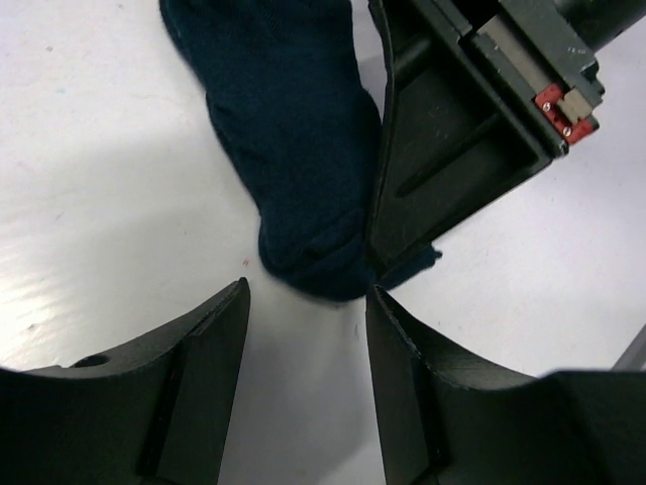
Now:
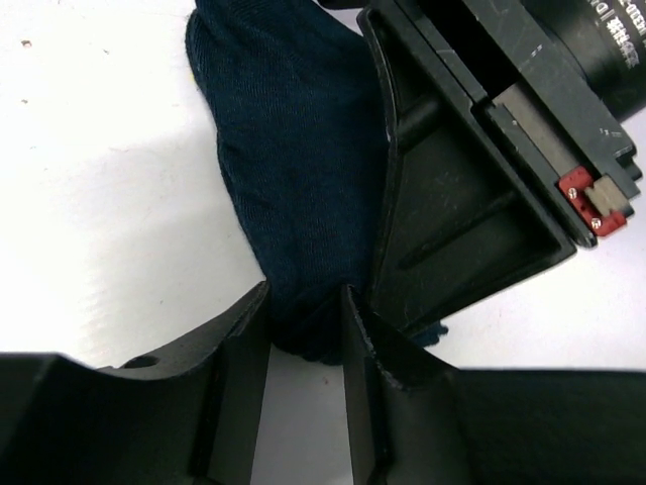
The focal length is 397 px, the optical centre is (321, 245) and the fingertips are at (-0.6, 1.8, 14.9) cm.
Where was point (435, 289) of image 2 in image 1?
[430, 212]
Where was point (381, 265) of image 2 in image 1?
[380, 193]
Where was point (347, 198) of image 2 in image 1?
[335, 145]
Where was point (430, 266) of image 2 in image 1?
[425, 192]
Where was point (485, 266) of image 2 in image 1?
[473, 187]
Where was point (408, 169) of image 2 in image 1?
[403, 104]
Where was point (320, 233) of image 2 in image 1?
[317, 179]
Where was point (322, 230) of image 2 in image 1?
[318, 176]
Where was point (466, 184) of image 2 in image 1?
[455, 115]
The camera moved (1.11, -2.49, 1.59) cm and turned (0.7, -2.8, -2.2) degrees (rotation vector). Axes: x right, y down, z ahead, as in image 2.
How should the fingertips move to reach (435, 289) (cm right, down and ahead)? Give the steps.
In image 1: (430, 212)
Lens distortion: small
With the camera's turn undone = (430, 212) rotated by (-0.7, 2.8, 2.2) degrees = (452, 221)
Parallax in y = 221 - 289 = -68 px
Pixels from centre = 221 - 245 = -24 px
Depth = (focal length · move down - pixels from centre · move ahead) / parallax = (397 · (-2.49) - (-24) · 1.59) / (-68) = (-988.53 - (-38.16)) / (-68) = -950.37 / (-68) = 14.0 cm
Right of the camera = (x - centre x) · depth / focal length = (435 - 321) · 14.0 / 397 = 4.0 cm
Down from the camera = (y - centre y) · depth / focal length = (289 - 245) · 14.0 / 397 = 1.6 cm
From the fingertips = (right, down, depth) - fingertips = (4.0, 1.6, 14.0) - (-0.6, 1.8, 14.9) = (4.6, -0.2, -0.9) cm
Between the fingers? maybe
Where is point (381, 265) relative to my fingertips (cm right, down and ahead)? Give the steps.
In image 1: (380, 193)
Lens distortion: small
With the camera's turn undone = (380, 193) rotated by (-0.7, 2.8, 2.2) degrees = (402, 200)
Parallax in y = 200 - 265 = -65 px
Pixels from centre = 200 - 245 = -45 px
Depth = (focal length · move down - pixels from centre · move ahead) / parallax = (397 · (-2.49) - (-45) · 1.59) / (-65) = (-988.53 - (-71.55)) / (-65) = -916.98 / (-65) = 14.1 cm
Right of the camera = (x - centre x) · depth / focal length = (381 - 321) · 14.1 / 397 = 2.1 cm
Down from the camera = (y - centre y) · depth / focal length = (265 - 245) · 14.1 / 397 = 0.7 cm
From the fingertips = (right, down, depth) - fingertips = (2.1, 0.7, 14.1) - (-0.6, 1.8, 14.9) = (2.7, -1.1, -0.8) cm
Between the fingers? maybe
